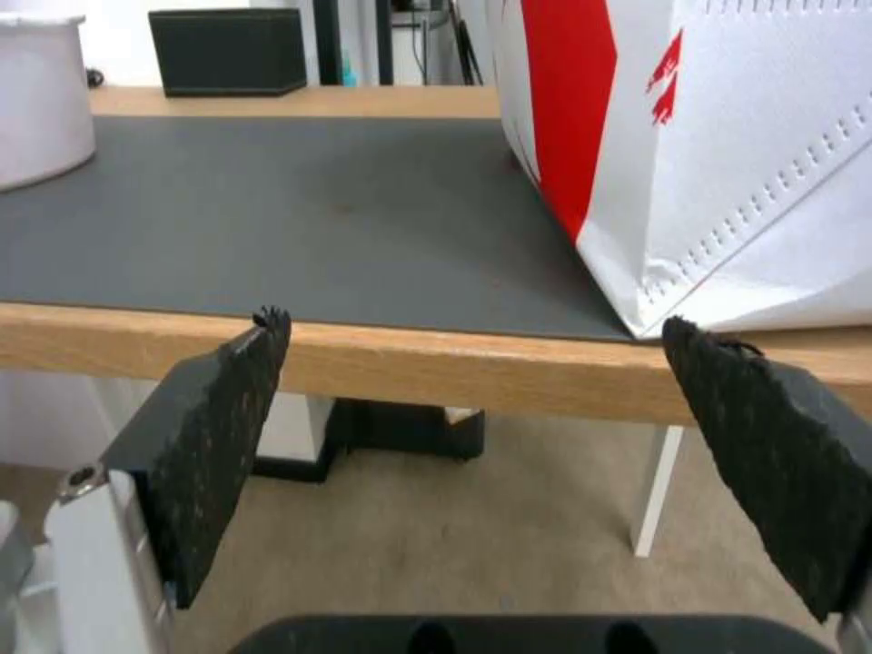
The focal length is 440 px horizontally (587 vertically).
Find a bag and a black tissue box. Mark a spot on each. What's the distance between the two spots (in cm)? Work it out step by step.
Bag: pixel (691, 134), depth: about 18.0 cm
Black tissue box: pixel (213, 51), depth: about 69.7 cm
Difference in the image plane: about 53.4 cm
Depth difference = 69.7 - 18.0 = 51.7 cm
Total distance = sqrt(difference in the image plane^2 + depth difference^2) = sqrt(53.4^2 + 51.7^2) = 74.3 cm
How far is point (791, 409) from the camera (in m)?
0.083
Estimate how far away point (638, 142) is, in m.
0.185
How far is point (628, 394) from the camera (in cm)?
21.4
